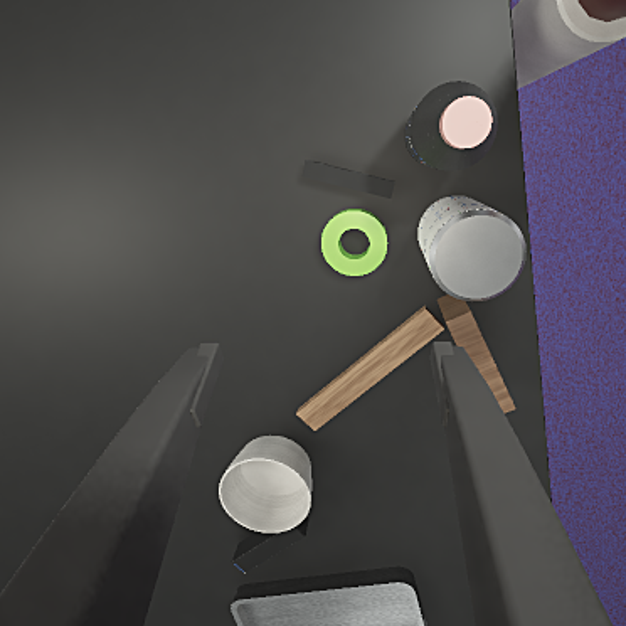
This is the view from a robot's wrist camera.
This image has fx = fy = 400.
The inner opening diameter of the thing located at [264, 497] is 10.4 cm.
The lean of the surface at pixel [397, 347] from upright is 89°.
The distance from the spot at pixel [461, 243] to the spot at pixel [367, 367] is 20.7 cm.
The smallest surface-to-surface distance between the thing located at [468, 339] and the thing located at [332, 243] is 7.5 cm.
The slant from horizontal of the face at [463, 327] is 1°.
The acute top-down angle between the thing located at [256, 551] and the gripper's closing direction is 39°.
